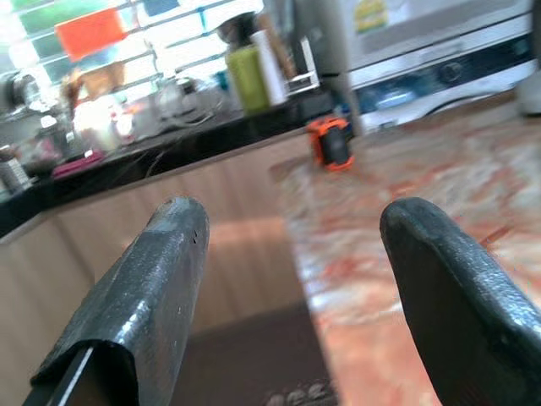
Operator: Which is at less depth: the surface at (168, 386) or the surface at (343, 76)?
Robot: The surface at (168, 386).
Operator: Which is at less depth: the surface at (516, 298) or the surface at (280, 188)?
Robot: The surface at (516, 298).
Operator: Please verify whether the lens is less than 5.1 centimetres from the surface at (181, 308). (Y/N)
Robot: N.
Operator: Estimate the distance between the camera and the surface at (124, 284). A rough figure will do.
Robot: 6 centimetres.
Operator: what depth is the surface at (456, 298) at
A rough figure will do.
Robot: 7 centimetres.
